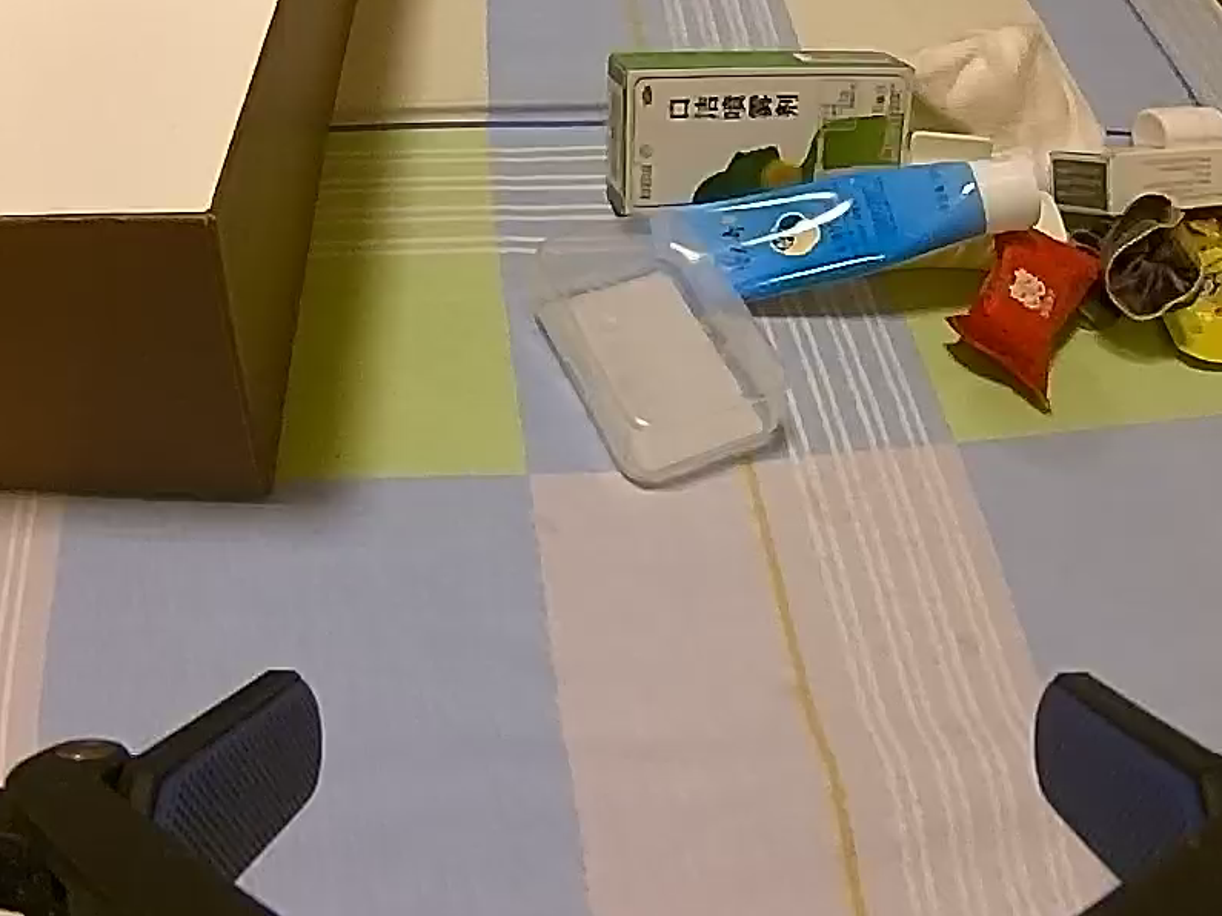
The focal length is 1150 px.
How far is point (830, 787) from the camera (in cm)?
30.1
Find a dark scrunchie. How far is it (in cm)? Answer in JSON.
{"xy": [1152, 262], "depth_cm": 40.9}
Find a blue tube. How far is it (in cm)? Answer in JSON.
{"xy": [832, 232], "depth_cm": 40.2}
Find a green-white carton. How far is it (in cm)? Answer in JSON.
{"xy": [752, 123], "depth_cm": 41.0}
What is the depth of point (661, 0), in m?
0.519
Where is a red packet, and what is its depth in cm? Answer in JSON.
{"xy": [1022, 315], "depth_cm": 39.8}
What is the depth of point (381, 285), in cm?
38.5
